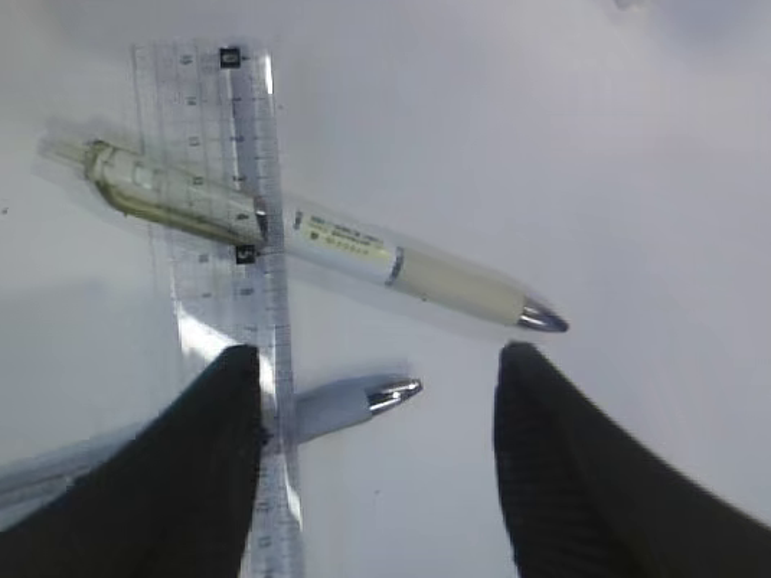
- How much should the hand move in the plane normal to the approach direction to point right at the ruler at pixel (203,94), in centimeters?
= left: 4.6 / up: 3.4
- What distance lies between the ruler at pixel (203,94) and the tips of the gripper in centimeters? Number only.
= 10.2
